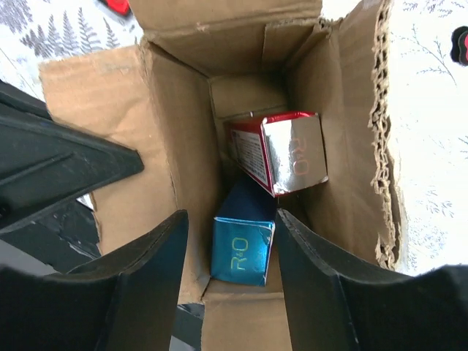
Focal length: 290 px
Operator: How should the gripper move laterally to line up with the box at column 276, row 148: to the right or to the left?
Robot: right
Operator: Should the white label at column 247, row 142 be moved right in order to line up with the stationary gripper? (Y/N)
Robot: N.
